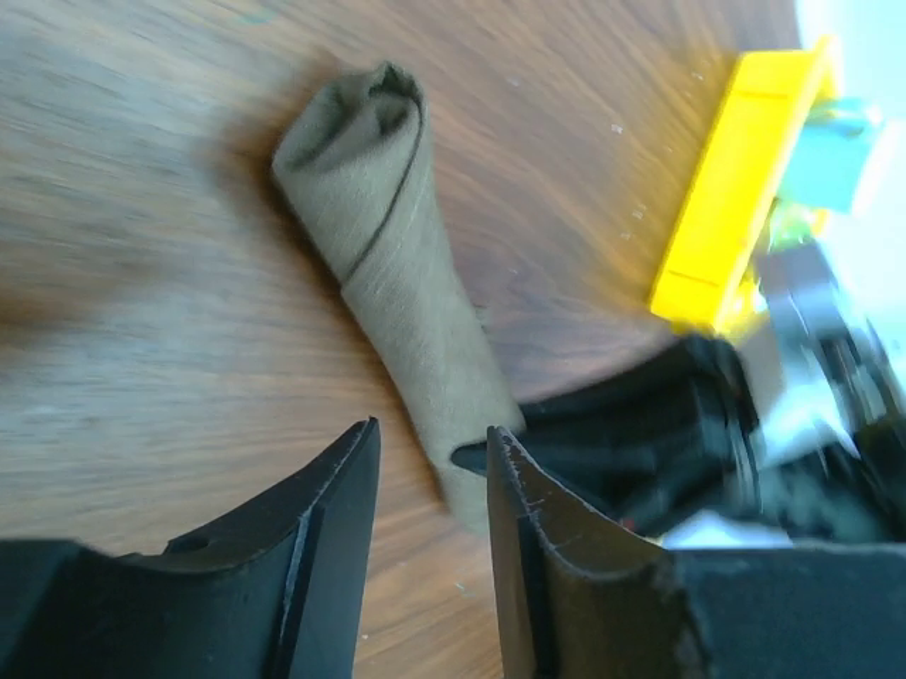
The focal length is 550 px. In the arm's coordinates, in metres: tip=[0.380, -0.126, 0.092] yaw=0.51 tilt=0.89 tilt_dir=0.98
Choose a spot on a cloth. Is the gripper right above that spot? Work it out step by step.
Cloth: pixel (354, 170)
Spot straight below the gripper: (267, 340)
Offset right in the image: about 0.023 m
Offset up in the image: about 0.059 m
Image right, in the arm's axes = (cos(yaw), sin(yaw)) = (cos(0.51), sin(0.51)) = (0.873, 0.488)
Image up, in the arm's axes = (-sin(yaw), cos(yaw)) = (-0.488, 0.873)
Move = offset right * image right + offset up * image up = 0.023 * (0.873, 0.488) + 0.059 * (-0.488, 0.873) = (-0.009, 0.063) m
Target = tip + move = (0.380, -0.126) + (-0.009, 0.063) = (0.371, -0.063) m
Length of the move = sqrt((-0.009)^2 + 0.063^2) = 0.064 m
Lined up (within 0.02 m)? 0.064 >= 0.02, so no
